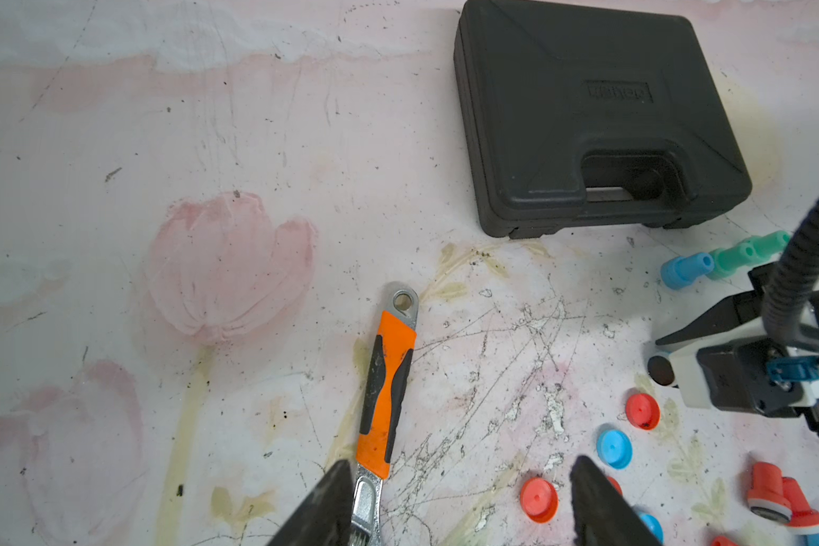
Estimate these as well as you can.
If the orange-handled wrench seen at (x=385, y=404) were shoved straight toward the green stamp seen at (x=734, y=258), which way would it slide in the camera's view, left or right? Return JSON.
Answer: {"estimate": "right"}
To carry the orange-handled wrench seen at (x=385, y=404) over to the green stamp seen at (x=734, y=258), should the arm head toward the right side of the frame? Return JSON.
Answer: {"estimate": "yes"}
